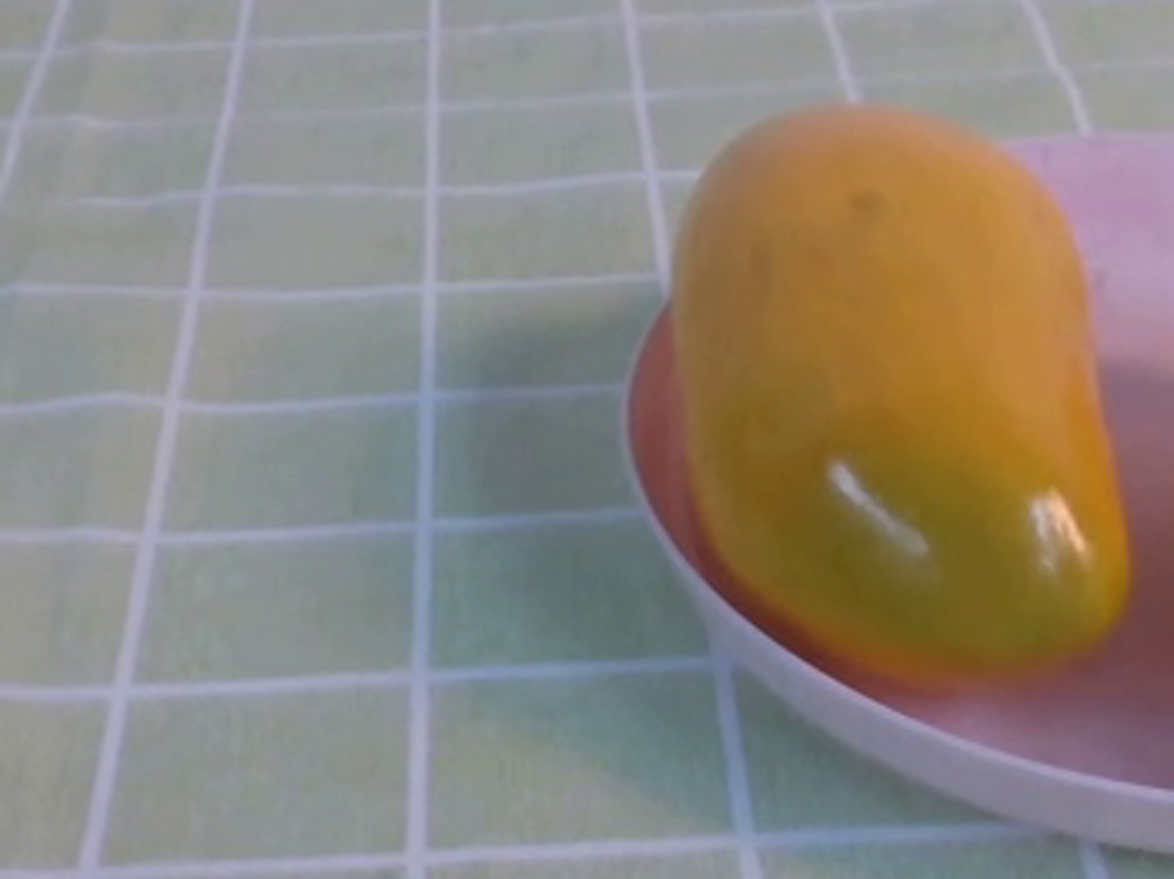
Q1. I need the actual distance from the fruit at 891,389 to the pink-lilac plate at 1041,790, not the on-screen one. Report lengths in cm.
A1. 5.9 centimeters

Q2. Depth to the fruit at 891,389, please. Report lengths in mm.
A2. 283 millimeters

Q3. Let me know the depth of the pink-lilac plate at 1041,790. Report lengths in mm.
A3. 274 millimeters

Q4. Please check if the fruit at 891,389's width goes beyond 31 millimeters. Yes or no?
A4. yes

